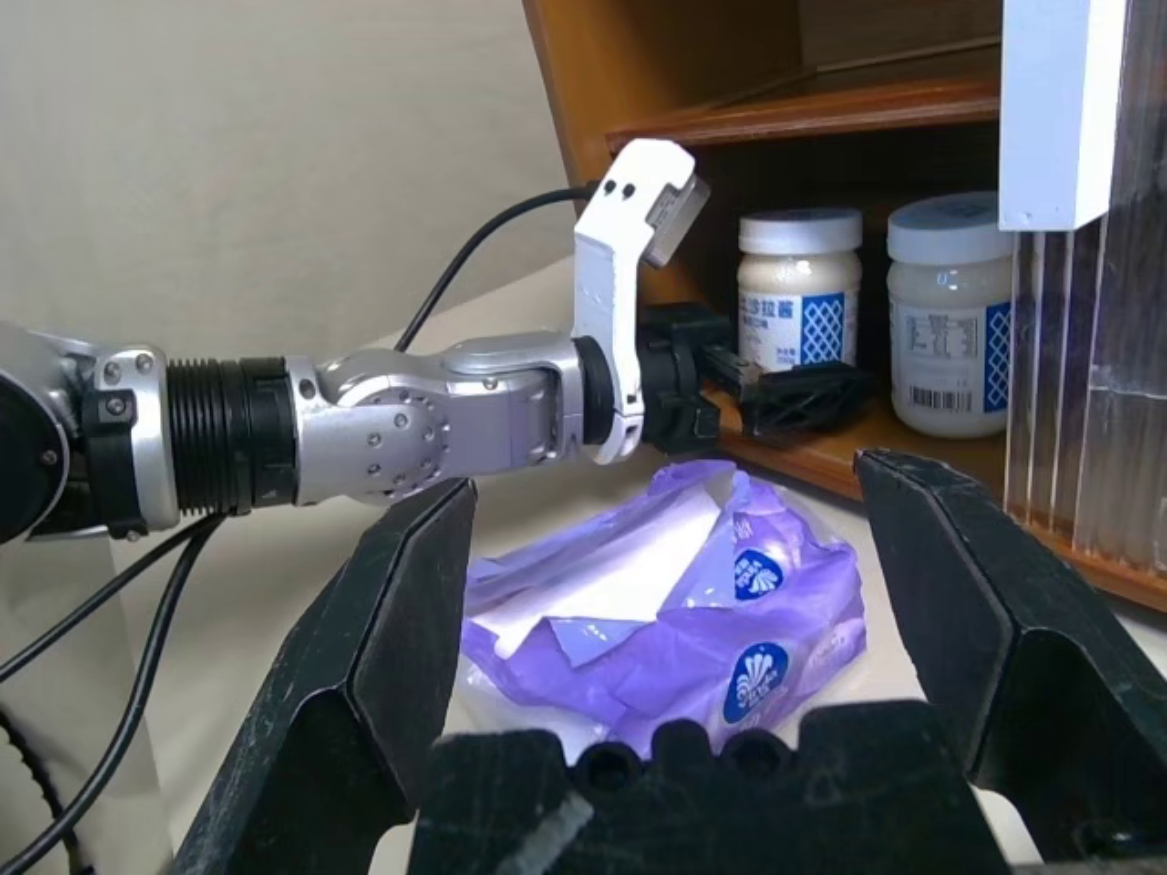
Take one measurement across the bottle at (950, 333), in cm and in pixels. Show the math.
Actual size ≈ 10.2 cm
Opposite edges: (950, 195), (950, 436)
Size in the image = 436 − 195 = 241 px
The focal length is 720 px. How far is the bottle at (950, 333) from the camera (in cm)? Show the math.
Depth = focal length × actual size / size in the image = 720 × 10.2 / 241 = 30.5 cm
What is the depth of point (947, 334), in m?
0.29
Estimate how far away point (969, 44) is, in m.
0.34
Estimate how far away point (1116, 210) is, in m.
0.19
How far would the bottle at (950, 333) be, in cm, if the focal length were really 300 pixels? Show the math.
Depth = focal length × actual size / size in the image = 300 × 10.2 / 241 = 12.7 cm
